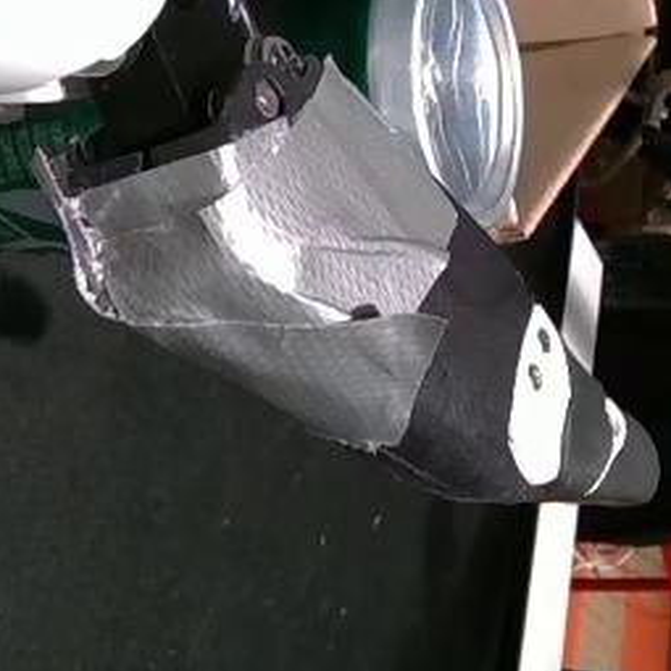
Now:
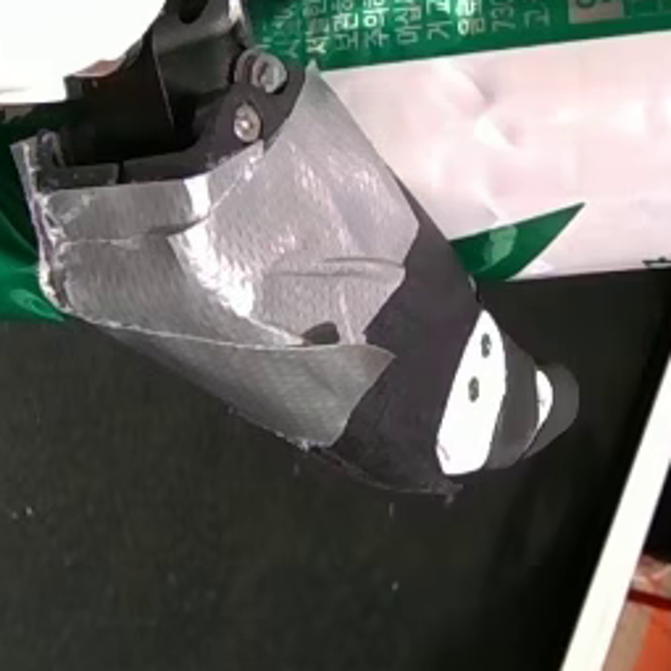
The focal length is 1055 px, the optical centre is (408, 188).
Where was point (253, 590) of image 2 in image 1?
[210, 641]
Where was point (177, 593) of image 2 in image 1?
[140, 657]
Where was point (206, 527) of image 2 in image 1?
[154, 592]
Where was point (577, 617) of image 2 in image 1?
[525, 608]
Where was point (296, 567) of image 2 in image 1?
[245, 611]
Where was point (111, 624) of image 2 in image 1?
out of view
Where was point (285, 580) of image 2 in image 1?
[237, 625]
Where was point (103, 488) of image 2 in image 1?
[52, 576]
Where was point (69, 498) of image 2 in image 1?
[23, 591]
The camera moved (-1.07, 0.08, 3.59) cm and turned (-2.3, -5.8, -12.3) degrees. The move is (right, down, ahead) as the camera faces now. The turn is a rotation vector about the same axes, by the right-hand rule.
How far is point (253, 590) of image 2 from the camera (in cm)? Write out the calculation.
Same point in image 1: (210, 641)
Lens distortion: small
Corrected for the turn = (210, 641) rotated by (2.3, 5.8, 12.3) degrees = (236, 545)
Shift in y = 545 - 590 = -45 px
Pixels from centre = 545 - 188 = 357 px
Depth = (focal length * move down - pixels from centre * move ahead) / shift = (1055 * 0.08 - 357 * 3.59) / (-45) = (84.4 - 1281.63) / (-45) = -1197.23 / (-45) = 26.6 cm
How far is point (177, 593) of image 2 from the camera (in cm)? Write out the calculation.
Same point in image 1: (140, 657)
Lens distortion: small
Corrected for the turn = (140, 657) rotated by (2.3, 5.8, 12.3) degrees = (169, 543)
Shift in y = 543 - 593 = -50 px
Pixels from centre = 543 - 188 = 355 px
Depth = (focal length * move down - pixels from centre * move ahead) / shift = (1055 * 0.08 - 355 * 3.59) / (-50) = (84.4 - 1274.45) / (-50) = -1190.05 / (-50) = 23.8 cm
